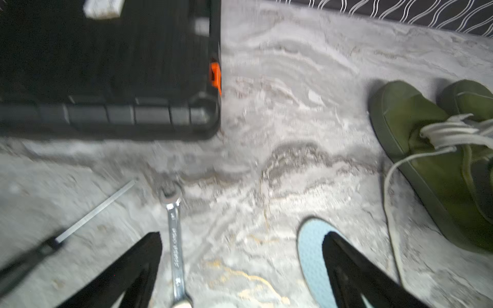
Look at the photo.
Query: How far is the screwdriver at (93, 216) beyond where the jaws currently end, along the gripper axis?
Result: 96 mm
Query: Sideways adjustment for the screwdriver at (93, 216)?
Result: left by 189 mm
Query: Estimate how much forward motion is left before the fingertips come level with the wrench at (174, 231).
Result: 91 mm
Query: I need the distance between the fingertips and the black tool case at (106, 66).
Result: 237 mm
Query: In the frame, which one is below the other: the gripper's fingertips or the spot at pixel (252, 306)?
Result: the spot at pixel (252, 306)
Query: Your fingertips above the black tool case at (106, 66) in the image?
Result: no
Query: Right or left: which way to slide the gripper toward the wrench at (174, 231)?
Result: left
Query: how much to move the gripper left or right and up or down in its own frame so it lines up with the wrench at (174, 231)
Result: left by 89 mm; down by 106 mm
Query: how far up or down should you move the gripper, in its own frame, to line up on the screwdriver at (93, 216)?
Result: down by 86 mm
